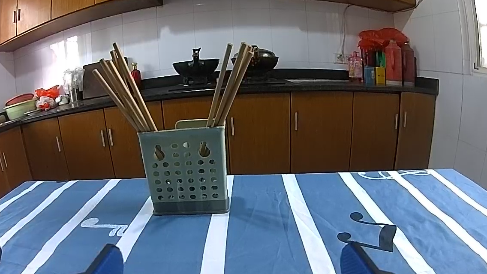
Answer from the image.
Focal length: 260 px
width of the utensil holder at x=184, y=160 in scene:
12.7 centimetres.
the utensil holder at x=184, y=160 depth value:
39.1 centimetres.
